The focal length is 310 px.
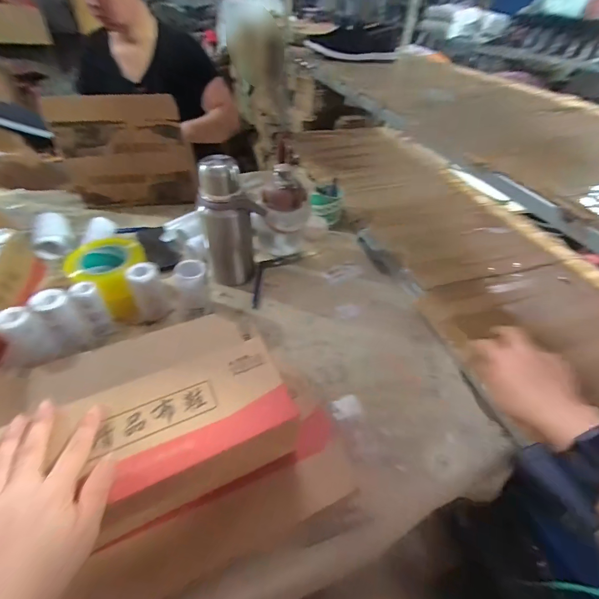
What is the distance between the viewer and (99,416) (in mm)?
301

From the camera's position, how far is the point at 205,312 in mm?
591

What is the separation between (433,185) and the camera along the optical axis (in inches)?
42.89

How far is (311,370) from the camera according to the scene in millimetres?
540

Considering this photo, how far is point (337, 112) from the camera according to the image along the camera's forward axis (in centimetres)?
149.2

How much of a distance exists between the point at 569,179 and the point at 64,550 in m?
0.983

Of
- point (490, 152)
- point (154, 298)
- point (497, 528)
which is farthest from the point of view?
point (490, 152)

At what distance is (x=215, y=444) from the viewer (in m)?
0.303

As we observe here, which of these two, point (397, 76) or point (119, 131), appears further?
point (397, 76)

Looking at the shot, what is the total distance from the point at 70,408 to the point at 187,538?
199mm

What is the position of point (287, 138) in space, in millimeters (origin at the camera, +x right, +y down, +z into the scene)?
(-52, -696, 1361)

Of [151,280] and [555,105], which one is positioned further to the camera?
[555,105]

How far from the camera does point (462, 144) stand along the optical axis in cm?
83.1

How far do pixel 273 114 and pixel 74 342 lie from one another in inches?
84.00

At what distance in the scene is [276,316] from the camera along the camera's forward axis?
23.94 inches

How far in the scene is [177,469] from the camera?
28.9 cm

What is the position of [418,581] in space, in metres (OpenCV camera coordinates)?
(0.229, 0.542, 0.606)

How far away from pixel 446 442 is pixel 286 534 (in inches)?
10.69

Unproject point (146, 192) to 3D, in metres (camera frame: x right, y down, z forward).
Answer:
(-0.446, -0.312, 0.916)

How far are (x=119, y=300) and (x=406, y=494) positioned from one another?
546 mm

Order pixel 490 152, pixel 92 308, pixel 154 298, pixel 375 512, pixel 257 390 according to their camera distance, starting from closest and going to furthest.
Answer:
pixel 257 390, pixel 375 512, pixel 92 308, pixel 154 298, pixel 490 152

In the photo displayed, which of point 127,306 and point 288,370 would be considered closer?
point 288,370

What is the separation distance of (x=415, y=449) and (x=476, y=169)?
0.418 metres
